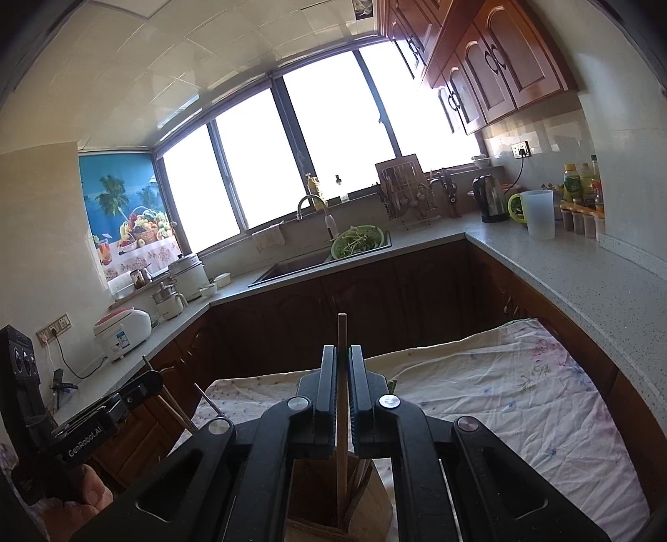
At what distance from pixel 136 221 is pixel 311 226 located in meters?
1.482

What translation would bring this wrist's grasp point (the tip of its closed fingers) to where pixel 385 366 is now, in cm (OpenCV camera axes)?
(8.9, 11.6, 34.0)

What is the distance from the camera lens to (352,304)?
1251mm

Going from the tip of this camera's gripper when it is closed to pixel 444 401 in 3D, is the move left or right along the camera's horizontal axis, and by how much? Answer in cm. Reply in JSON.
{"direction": "right", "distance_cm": 16.8}

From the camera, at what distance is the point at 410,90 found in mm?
1415

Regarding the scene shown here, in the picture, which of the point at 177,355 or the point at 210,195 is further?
the point at 210,195

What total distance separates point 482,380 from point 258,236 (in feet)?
5.613

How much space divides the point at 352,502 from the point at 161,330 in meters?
1.417

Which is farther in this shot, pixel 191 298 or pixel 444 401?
pixel 191 298

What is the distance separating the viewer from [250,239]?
1818mm

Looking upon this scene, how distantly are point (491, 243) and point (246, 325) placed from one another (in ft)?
4.248

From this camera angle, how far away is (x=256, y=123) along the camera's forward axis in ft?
5.500

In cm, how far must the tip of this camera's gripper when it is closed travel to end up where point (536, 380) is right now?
37.8

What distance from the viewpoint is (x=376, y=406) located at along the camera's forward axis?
0.077 metres

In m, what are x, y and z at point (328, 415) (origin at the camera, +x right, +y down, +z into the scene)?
(-0.003, 0.041, 0.075)

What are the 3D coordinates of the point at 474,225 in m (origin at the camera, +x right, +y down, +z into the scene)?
(0.641, -0.287, 1.074)

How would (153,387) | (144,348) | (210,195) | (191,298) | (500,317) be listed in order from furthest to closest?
(210,195), (191,298), (144,348), (500,317), (153,387)

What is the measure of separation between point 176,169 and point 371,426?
2.628 meters

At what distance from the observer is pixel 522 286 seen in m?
0.580

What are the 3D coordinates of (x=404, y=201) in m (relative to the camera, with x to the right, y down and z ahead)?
(0.374, -0.487, 1.383)

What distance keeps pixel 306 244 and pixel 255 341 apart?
73.1 cm

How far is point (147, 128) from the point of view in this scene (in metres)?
1.394

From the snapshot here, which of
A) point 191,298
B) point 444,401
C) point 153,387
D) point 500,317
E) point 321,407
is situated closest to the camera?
point 321,407

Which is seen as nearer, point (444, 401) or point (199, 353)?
point (444, 401)

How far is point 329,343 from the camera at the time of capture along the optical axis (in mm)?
1350

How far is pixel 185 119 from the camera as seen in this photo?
5.366ft

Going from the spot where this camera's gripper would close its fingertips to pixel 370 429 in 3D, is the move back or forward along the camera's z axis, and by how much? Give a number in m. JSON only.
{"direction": "back", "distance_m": 0.058}
